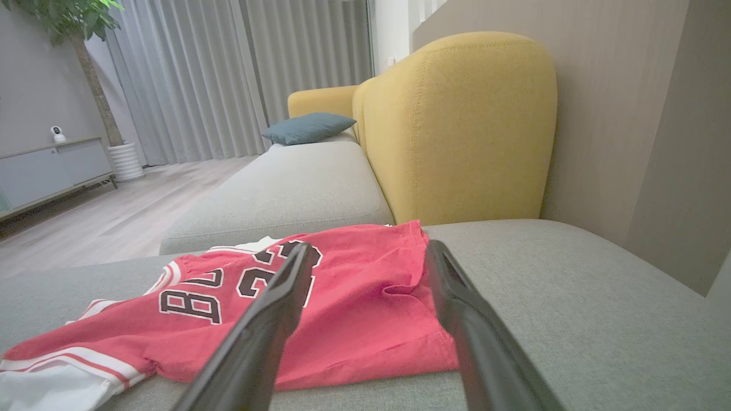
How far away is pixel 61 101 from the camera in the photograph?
246.6cm

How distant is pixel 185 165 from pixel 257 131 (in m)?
0.956

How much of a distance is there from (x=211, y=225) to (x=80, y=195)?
9.884 ft

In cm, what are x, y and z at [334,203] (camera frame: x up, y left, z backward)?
(6.0, 7.4, -68.1)

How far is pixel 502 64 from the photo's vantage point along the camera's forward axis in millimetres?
488

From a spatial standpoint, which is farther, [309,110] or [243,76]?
[243,76]

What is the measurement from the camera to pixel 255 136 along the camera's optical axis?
3.600 metres

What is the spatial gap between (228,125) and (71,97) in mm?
1471

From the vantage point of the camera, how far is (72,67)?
258.8 cm

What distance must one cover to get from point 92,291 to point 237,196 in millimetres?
427

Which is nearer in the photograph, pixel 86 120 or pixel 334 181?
pixel 334 181

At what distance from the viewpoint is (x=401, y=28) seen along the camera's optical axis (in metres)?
1.762

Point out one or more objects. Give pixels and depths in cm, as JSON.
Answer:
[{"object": "teal pillow", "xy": [309, 126], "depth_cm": 168.4}, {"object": "yellow backrest", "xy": [457, 126], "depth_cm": 51.7}, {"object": "red cloth", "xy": [354, 319], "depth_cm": 25.6}]

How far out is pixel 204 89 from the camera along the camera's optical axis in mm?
3347

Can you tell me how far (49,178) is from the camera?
2.004 metres

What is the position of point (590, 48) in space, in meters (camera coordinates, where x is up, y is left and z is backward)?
(0.311, -0.388, -0.466)

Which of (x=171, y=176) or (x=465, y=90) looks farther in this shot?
(x=171, y=176)

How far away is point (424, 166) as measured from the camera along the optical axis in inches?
21.77
